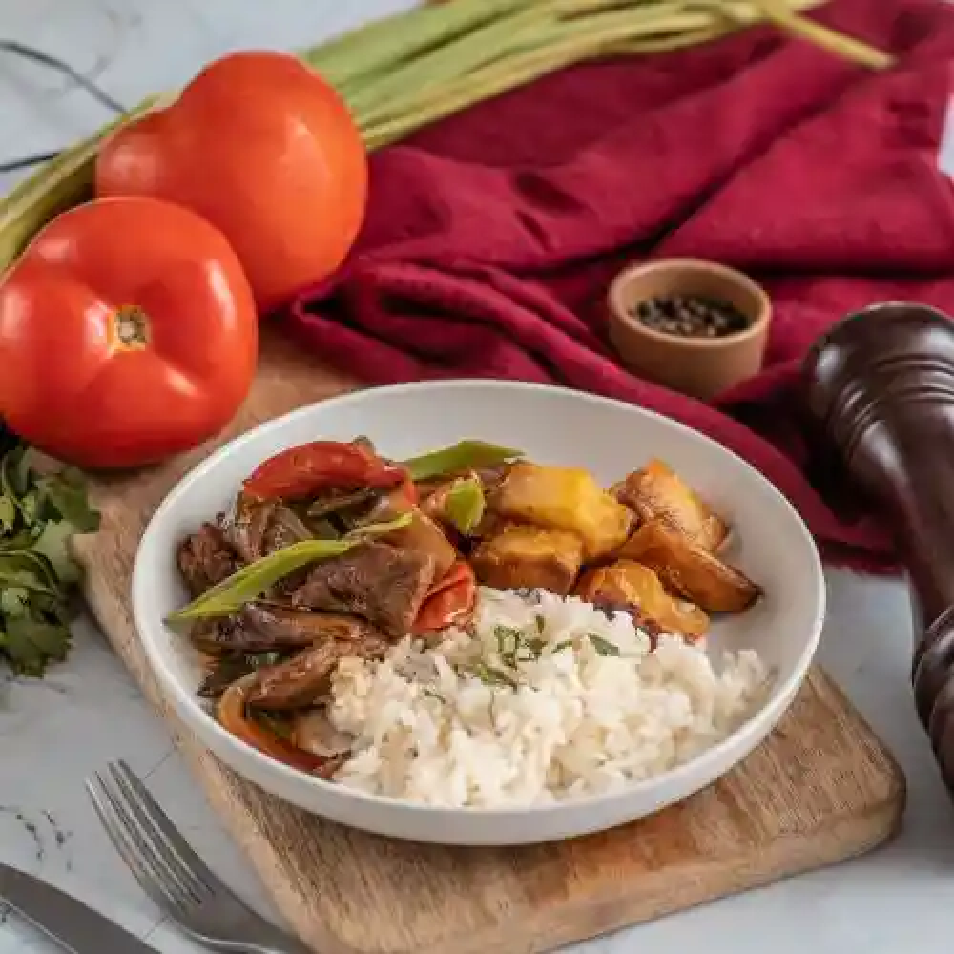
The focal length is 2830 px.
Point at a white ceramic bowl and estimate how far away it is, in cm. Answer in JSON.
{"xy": [539, 439], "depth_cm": 97.9}
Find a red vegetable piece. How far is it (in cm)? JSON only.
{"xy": [321, 472], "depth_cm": 91.0}
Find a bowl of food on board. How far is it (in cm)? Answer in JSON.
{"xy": [476, 611], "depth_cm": 86.6}
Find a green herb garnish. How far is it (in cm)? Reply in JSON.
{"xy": [277, 571], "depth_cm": 87.5}
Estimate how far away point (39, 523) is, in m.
0.929
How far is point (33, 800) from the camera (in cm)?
85.8
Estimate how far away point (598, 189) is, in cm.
108.5
